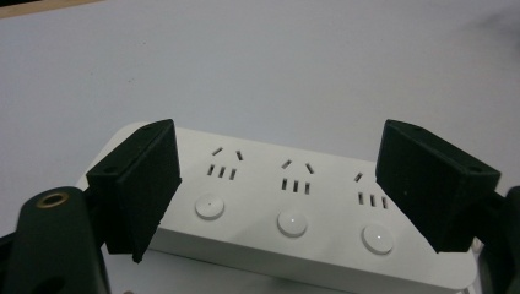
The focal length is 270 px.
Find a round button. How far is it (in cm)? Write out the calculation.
Position in the image: (375, 235)
Edge pixels: (377, 226), (377, 254)
Size in pixels = 254 - 226 = 28 px
Actual size ≈ 1.4 cm
Depth = focal length · actual size / size in pixels = 270 · 1.4 / 28 = 13.5 cm
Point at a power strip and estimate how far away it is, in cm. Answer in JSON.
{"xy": [282, 211], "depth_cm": 13.9}
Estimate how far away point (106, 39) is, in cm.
31.3
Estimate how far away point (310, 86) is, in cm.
26.9
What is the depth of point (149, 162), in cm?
8.1
